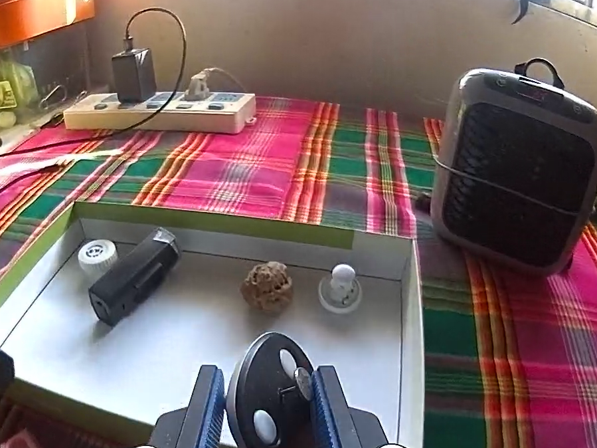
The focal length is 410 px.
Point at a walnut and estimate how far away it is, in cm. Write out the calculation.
Pixel: (267, 286)
Endpoints: (256, 308), (284, 265)
Size in the image = √((284 − 256)² + (308 − 265)²) = 51 px
True size ≈ 2.8 cm
Distance from the camera = focal length × true size / size in the image = 410 × 2.8 / 51 = 22.5 cm
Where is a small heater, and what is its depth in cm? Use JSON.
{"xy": [522, 157], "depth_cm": 21.0}
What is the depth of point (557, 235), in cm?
21.8
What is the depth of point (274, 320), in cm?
23.3
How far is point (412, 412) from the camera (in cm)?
16.6
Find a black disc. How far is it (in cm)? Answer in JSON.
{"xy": [259, 385], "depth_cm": 10.6}
